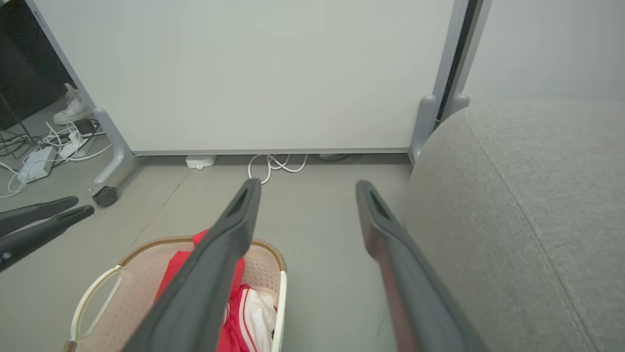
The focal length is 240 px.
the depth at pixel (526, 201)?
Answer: The range from the camera to pixel (526, 201) is 0.203 m.
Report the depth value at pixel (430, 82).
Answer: Measured from the camera, pixel (430, 82) is 0.575 m away.
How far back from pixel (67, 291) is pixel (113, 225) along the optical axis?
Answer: Relative to pixel (67, 291), pixel (113, 225) is further back by 0.138 m.
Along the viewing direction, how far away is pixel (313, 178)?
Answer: Along the camera's viewing axis, pixel (313, 178) is 0.750 m out.
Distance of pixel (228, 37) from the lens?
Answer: Pixel (228, 37) is at a depth of 0.544 m.
